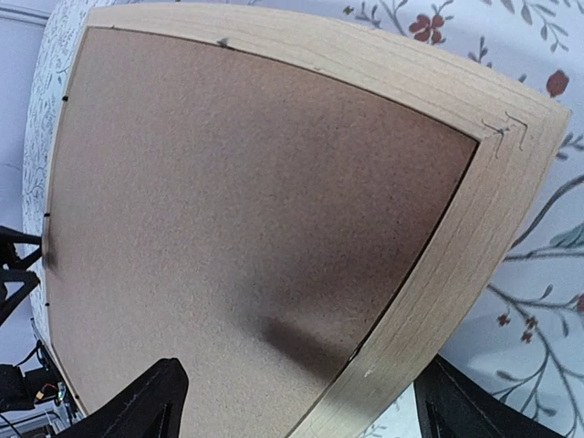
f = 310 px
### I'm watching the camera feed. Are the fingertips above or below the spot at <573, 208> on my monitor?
Below.

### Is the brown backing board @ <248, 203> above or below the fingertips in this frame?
Above.

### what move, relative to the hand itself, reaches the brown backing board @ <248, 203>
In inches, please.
Left 0.7 inches, up 1.7 inches, forward 1.7 inches.

